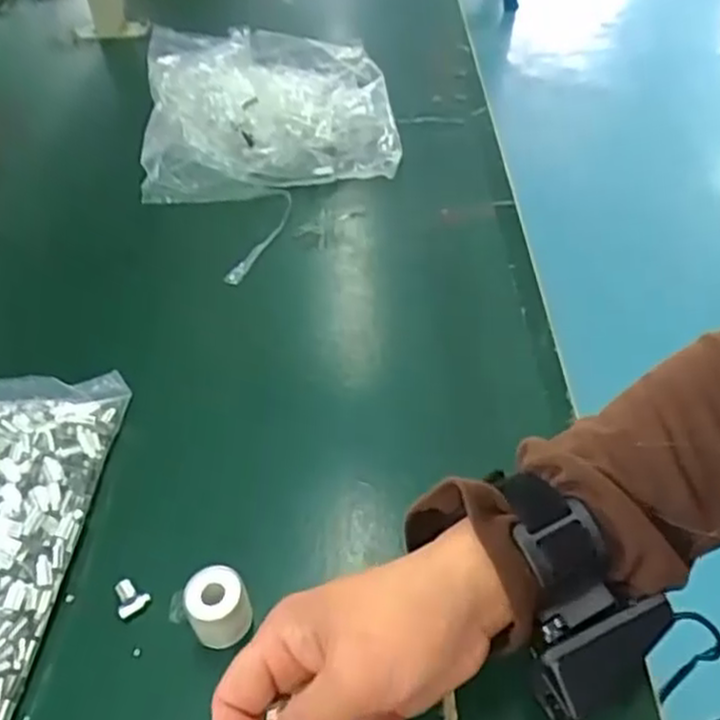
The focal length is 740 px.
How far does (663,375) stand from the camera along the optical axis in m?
0.34

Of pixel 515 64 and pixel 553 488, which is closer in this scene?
pixel 553 488

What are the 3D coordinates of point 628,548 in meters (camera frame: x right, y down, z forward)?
(0.113, 0.080, 0.312)

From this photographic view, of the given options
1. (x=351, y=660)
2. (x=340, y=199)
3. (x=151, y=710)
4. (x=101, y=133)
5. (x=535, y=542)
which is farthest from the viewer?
(x=101, y=133)

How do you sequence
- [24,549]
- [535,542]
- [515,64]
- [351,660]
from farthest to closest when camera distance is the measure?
[515,64]
[24,549]
[535,542]
[351,660]

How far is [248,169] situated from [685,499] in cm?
46.1

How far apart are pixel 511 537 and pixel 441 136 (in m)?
0.50

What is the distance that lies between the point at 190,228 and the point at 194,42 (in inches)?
8.12

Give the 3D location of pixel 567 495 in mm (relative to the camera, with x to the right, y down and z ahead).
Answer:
(88, 57, 312)

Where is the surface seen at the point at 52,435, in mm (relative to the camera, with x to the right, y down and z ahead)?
(-186, 46, 446)

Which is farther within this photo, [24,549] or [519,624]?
[24,549]

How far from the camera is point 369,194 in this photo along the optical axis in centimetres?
65.3

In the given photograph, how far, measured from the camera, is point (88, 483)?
1.441ft

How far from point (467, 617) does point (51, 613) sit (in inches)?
9.11

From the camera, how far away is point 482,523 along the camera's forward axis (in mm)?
303

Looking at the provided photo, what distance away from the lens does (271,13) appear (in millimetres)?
996

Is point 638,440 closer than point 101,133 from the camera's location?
Yes

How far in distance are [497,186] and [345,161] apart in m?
0.14

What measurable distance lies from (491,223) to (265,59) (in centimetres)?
31.4

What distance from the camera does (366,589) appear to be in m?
0.30

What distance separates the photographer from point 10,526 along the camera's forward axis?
40.0cm

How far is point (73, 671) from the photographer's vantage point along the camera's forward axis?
37.3 centimetres

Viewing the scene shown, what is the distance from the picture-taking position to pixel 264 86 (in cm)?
68.7
